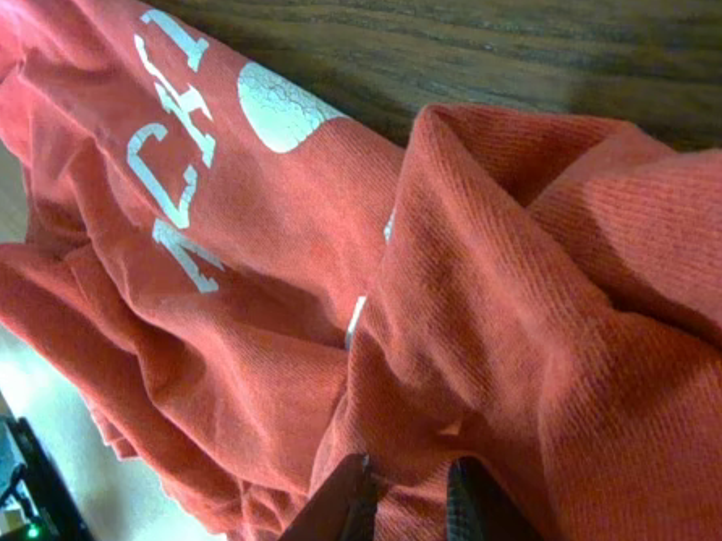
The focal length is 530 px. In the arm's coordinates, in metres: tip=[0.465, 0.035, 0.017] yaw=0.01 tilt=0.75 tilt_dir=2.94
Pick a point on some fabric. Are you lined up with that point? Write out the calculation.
Fabric: at (632, 311)
Spot straight below the gripper: (420, 473)
Gap right in the picture ~ 0.030 m
Gap up in the picture ~ 0.036 m
Picture right, in the arm's axes = (cos(yaw), sin(yaw)) = (cos(0.01), sin(0.01)) = (1.000, 0.010)
Picture up, in the arm's axes = (-sin(yaw), cos(yaw)) = (-0.010, 1.000)
Move = gap right * picture right + gap up * picture up = 0.030 * (1.000, 0.010) + 0.036 * (-0.010, 1.000) = (0.030, 0.036) m
Goal = tip + move = (0.465, 0.035) + (0.030, 0.036) = (0.495, 0.071) m
Distance to move = sqrt(0.030**2 + 0.036**2) = 0.047 m
Lined up (within 0.02 m)? 0.047 >= 0.02, so no
